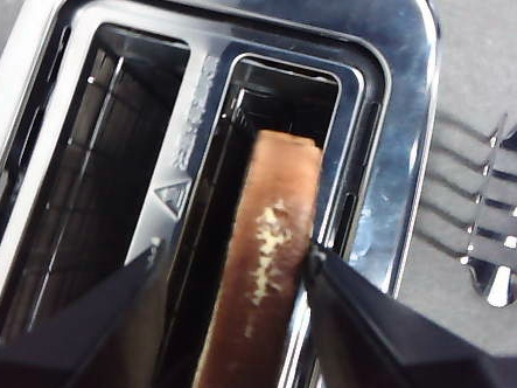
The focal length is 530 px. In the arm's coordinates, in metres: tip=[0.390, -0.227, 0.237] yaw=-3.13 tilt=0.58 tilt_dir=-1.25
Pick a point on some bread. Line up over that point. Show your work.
Bread: at (263, 256)
Spot straight below the gripper: (236, 257)
Gap right in the picture ≈ 0.008 m
Gap up in the picture ≈ 0.000 m
Picture right, in the arm's axes = (cos(yaw), sin(yaw)) = (cos(-3.13), sin(-3.13)) = (-1.000, -0.012)
Picture up, in the arm's axes = (-sin(yaw), cos(yaw)) = (0.012, -1.000)
Move = gap right * picture right + gap up * picture up = 0.008 * (-1.000, -0.012) + 0.000 * (0.012, -1.000) = (-0.008, 0.000) m
New position = tip + move = (0.390, -0.227) + (-0.008, 0.000) = (0.382, -0.227) m
Distance to move = sqrt((-0.008)^2 + 0.000^2) = 0.008 m
Lined up already (within 0.02 m)? 0.008 < 0.02, so yes
